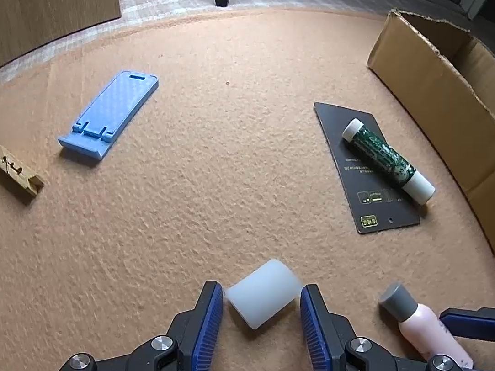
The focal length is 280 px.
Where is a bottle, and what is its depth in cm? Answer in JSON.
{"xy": [429, 327], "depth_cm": 11.7}
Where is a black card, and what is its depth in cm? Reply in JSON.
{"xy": [379, 206], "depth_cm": 16.5}
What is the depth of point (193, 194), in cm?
15.2
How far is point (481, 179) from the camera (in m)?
0.146
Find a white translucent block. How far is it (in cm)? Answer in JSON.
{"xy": [263, 298], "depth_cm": 12.1}
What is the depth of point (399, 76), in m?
0.191
